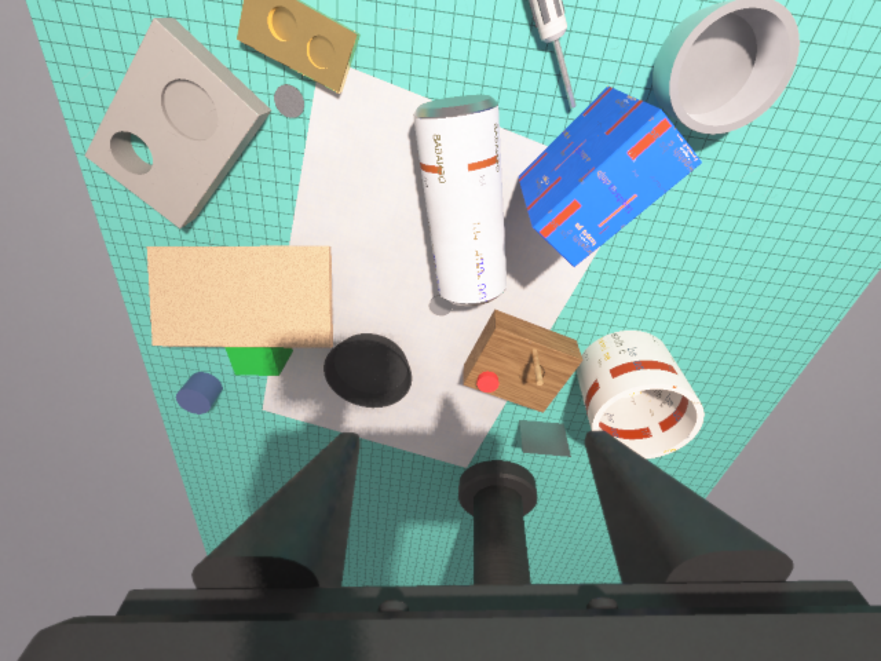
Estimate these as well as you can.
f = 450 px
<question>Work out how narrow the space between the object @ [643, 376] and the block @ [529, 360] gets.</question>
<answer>approx. 1.3cm</answer>
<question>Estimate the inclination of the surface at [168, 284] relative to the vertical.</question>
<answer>approx. 61°</answer>
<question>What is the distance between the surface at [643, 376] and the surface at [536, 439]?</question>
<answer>approx. 13.7cm</answer>
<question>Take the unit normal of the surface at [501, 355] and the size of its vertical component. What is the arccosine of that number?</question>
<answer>approx. 0°</answer>
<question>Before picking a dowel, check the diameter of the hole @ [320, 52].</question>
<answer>approx. 1.8cm</answer>
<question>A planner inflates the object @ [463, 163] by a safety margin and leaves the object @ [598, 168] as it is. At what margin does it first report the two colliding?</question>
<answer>approx. 1.2cm</answer>
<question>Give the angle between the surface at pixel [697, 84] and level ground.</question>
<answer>approx. 0°</answer>
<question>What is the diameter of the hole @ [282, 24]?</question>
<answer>approx. 1.8cm</answer>
